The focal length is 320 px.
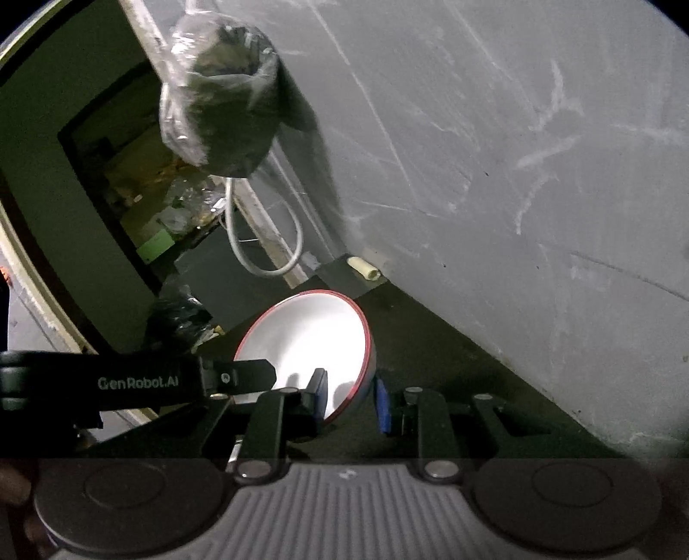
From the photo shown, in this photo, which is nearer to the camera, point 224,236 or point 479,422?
point 479,422

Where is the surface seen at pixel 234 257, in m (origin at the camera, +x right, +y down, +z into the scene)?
(-0.447, -0.159, 1.177)

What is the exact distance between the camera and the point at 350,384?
153 mm

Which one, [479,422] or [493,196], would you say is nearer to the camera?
[479,422]

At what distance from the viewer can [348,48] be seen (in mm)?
177

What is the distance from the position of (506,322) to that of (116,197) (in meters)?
2.21

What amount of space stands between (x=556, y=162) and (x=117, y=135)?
7.560ft

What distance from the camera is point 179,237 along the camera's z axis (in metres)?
1.76

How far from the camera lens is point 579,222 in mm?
112

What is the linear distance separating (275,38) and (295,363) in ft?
1.11

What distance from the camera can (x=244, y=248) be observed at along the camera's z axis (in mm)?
1180

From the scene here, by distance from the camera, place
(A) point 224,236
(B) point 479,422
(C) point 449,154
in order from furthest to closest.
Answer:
(A) point 224,236
(C) point 449,154
(B) point 479,422

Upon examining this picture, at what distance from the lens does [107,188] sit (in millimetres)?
1525

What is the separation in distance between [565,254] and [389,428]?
0.394 feet

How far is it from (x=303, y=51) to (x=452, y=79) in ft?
0.62

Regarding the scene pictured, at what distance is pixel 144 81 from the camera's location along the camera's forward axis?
1369 mm

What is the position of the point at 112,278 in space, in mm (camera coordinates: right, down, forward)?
(-1468, -120, 1569)

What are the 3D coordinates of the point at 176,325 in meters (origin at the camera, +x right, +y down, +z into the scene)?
(-0.998, 0.159, 1.642)

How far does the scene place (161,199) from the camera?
1.72 m

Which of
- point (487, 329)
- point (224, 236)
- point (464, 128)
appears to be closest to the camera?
point (464, 128)

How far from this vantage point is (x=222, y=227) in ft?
3.72

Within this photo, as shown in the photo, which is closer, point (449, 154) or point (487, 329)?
point (449, 154)

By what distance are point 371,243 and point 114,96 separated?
2175 millimetres
